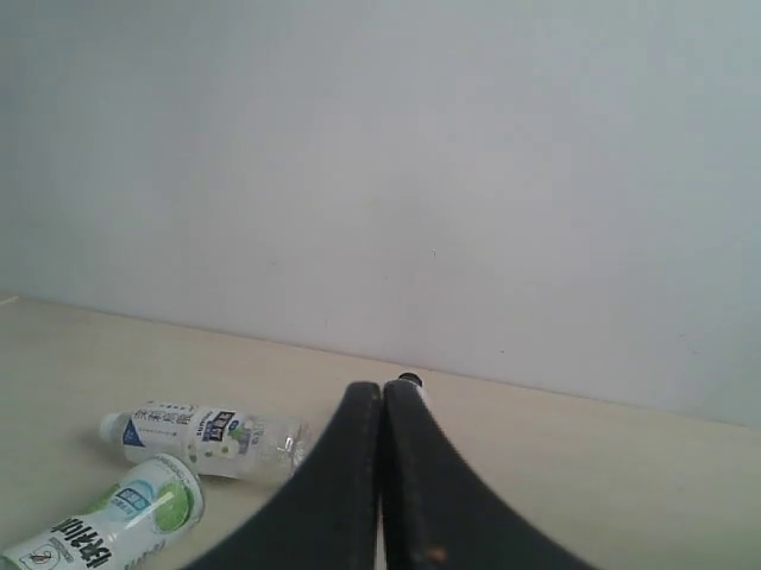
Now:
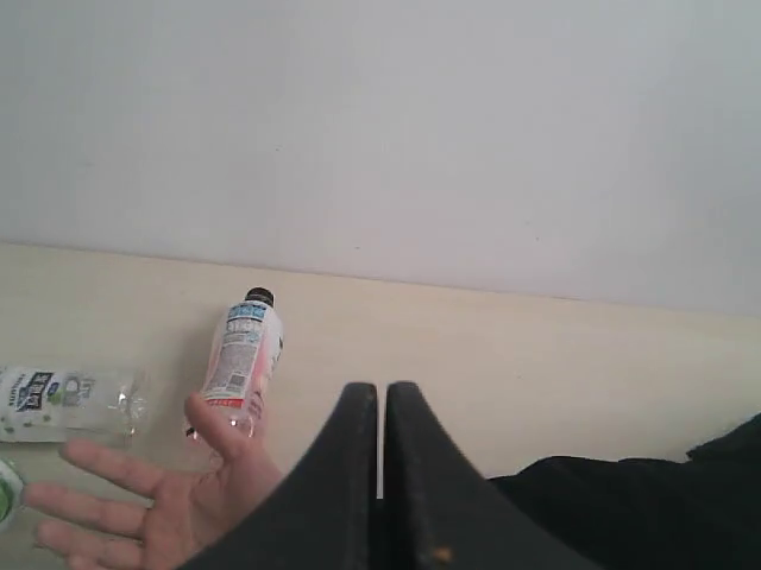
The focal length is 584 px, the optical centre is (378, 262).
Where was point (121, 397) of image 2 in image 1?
[289, 440]
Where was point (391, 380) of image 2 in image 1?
[539, 473]
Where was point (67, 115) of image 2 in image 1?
[269, 219]
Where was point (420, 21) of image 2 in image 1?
[576, 139]
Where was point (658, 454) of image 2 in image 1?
out of view
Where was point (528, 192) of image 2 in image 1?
[686, 300]
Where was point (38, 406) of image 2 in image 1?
[220, 438]
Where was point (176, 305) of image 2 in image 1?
[333, 385]
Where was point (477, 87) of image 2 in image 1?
[630, 195]
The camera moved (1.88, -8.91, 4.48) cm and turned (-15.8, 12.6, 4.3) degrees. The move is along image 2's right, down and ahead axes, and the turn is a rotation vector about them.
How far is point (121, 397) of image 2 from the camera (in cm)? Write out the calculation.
In image 1: (289, 440)
Lens distortion: small
Without the rotation = (289, 440) rotated by (15.8, -12.6, -4.3) degrees = (166, 289)
Parallax in y = 289 - 397 = -108 px
Pixels from centre = 289 - 262 = 27 px
Depth = (focal length × move down - pixels from centre × move ahead) / parallax = (584 × (-8.91) - 27 × 4.48) / (-108) = (-5203.44 - 120.96) / (-108) = -5324.4 / (-108) = 49.3 cm
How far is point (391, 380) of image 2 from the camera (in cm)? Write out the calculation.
In image 1: (539, 473)
Lens distortion: small
Without the rotation = (539, 473) rotated by (15.8, -12.6, -4.3) degrees = (409, 292)
Parallax in y = 292 - 380 = -88 px
Pixels from centre = 292 - 262 = 30 px
Depth = (focal length × move down - pixels from centre × move ahead) / parallax = (584 × (-8.91) - 30 × 4.48) / (-88) = (-5203.44 - 134.4) / (-88) = -5337.84 / (-88) = 60.7 cm
